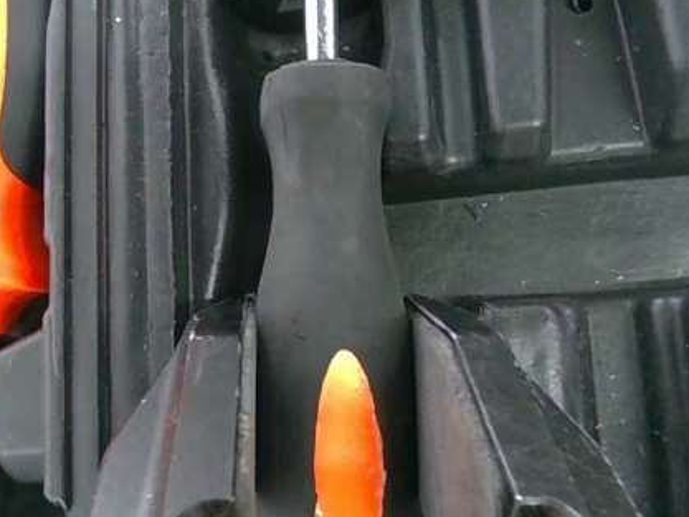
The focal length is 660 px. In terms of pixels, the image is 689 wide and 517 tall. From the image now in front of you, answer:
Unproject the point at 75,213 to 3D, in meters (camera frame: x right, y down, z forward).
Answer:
(-0.040, -0.007, 0.094)

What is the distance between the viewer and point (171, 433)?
0.203 ft

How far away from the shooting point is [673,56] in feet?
0.305

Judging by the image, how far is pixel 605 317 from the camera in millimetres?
101

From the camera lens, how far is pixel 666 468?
0.091m

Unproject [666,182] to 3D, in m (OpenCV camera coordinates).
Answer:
(0.050, -0.012, 0.106)

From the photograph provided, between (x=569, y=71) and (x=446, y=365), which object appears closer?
(x=446, y=365)

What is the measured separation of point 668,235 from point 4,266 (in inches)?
4.06

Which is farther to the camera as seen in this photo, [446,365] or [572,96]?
[572,96]

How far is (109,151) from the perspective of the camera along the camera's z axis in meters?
0.096

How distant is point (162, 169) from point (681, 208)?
7.9cm

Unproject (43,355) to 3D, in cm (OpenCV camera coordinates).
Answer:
(-4.6, 1.5, 9.5)

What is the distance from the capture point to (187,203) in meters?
0.097

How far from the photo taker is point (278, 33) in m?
0.108

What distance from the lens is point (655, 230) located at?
10.6 centimetres

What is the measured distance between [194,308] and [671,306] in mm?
68

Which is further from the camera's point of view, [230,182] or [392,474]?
[230,182]

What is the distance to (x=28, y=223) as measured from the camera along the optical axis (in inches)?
3.94

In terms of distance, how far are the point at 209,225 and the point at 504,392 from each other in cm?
5.0

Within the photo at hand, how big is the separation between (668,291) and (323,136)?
5.7cm

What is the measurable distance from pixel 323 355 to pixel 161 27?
0.056 metres
